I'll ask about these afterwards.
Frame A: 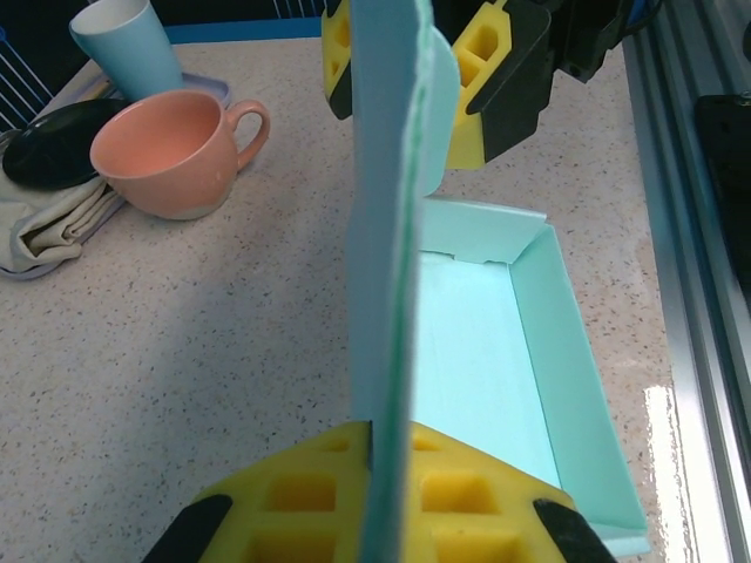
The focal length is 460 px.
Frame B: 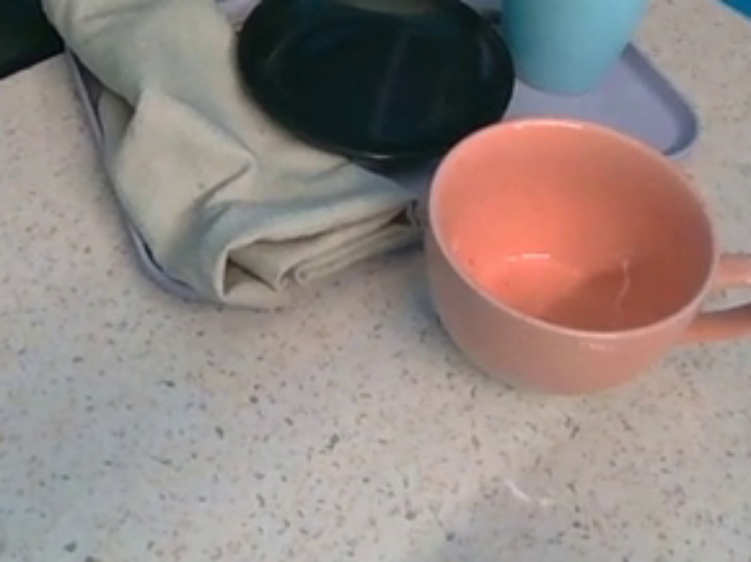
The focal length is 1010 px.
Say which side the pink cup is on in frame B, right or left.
Right

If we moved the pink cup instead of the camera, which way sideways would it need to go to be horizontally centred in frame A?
Right

